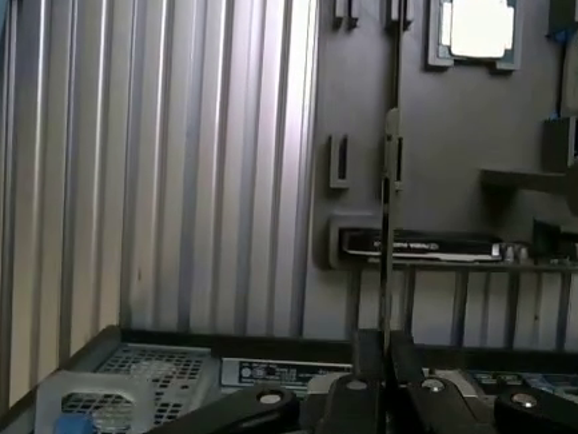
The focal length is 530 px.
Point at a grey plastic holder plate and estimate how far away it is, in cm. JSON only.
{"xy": [474, 119], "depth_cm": 36.8}
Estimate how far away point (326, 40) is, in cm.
36.0
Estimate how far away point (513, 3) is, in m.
0.36
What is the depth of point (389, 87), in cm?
36.2
